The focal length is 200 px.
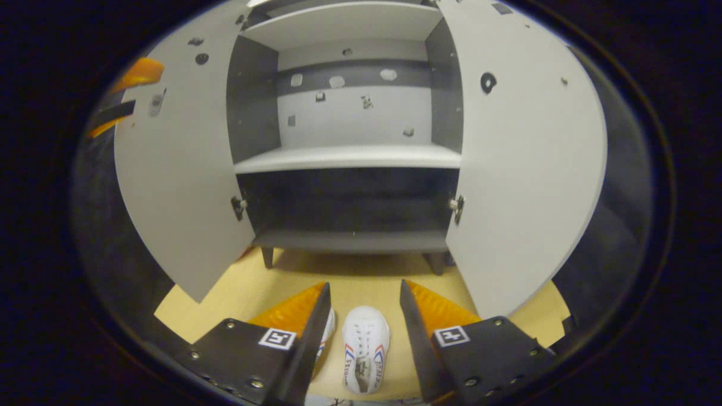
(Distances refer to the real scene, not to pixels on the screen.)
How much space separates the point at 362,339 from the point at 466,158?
39.5cm

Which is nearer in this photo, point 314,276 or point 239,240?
point 239,240

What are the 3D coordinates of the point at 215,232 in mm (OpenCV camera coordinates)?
(-269, 61, 275)

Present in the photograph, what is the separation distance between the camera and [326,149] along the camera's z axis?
462 mm

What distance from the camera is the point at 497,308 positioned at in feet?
0.567

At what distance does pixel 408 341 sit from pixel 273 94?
83.7 centimetres

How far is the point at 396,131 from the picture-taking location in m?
0.562

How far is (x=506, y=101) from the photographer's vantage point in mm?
145

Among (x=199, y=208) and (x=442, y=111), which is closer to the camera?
(x=199, y=208)

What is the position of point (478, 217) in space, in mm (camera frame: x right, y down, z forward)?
(182, 26, 259)

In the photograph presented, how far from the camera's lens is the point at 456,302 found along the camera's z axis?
346 mm

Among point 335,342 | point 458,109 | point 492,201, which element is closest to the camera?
point 492,201

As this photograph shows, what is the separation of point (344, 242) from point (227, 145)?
13.56 inches

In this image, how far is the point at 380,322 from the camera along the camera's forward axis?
281mm

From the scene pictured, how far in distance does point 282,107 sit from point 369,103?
29.8 cm

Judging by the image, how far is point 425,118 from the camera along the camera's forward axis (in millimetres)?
532

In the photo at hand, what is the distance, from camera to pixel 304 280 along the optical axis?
430mm

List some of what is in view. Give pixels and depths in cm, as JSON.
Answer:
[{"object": "pale wooden floor", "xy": [267, 290], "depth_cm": 38.4}]
